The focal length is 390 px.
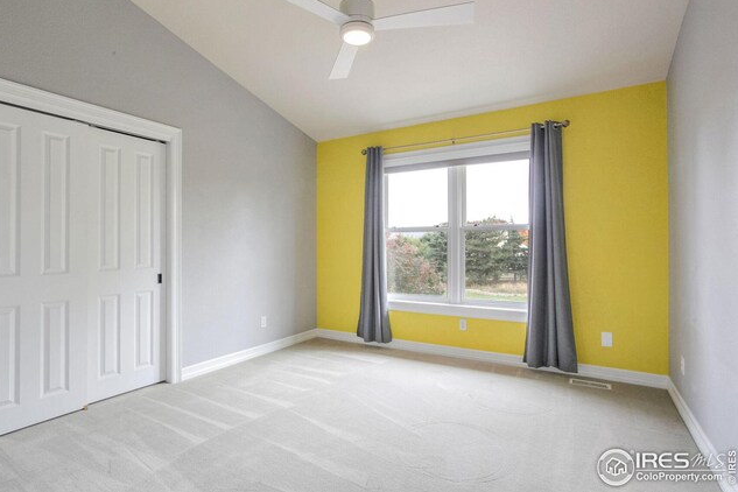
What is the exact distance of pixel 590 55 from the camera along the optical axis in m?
3.07

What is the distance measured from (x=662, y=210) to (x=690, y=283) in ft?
3.11

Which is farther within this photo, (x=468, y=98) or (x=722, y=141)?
(x=468, y=98)

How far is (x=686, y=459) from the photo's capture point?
2178 mm

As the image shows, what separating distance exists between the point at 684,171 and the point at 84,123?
431cm

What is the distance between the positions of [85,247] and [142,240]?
45cm

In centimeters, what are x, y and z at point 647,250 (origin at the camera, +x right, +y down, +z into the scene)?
(236, 3, 329)

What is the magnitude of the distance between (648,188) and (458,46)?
1.99 meters

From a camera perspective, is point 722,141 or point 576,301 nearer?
point 722,141

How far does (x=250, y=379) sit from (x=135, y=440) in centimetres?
114

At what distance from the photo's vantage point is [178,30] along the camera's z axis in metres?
3.37

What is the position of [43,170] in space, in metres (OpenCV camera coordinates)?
(-2.24, -0.52, 2.66)

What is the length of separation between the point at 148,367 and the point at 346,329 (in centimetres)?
226

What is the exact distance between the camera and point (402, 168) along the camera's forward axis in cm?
454

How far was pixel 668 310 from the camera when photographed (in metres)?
3.22

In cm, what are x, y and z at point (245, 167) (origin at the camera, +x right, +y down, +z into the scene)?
(-130, -83, 409)

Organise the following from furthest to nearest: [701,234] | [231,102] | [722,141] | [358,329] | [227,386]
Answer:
[358,329], [231,102], [227,386], [701,234], [722,141]

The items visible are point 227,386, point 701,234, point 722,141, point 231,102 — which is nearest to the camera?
point 722,141

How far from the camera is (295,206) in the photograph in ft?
15.7

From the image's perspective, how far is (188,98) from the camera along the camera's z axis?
11.6ft

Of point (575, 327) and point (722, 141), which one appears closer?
point (722, 141)

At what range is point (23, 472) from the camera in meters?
2.08

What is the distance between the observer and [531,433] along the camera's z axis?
2497 millimetres
